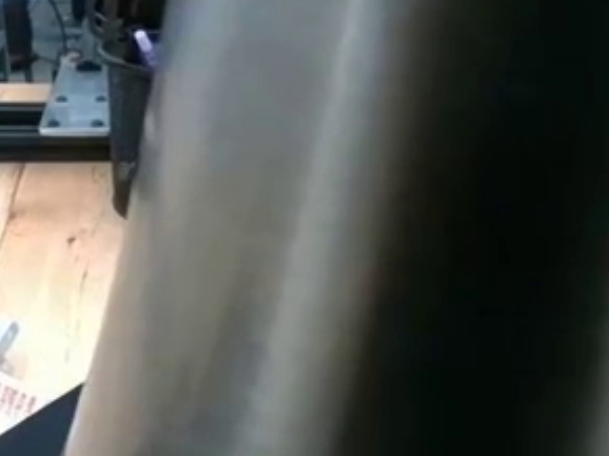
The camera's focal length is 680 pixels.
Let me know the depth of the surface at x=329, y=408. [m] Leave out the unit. 0.052
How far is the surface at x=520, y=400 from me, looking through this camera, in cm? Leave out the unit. 5.1
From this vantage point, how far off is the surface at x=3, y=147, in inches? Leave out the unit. 15.5
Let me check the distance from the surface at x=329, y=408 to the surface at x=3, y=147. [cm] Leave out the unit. 39.1
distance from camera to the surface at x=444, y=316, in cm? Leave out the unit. 5.0
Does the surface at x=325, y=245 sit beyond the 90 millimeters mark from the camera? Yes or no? No
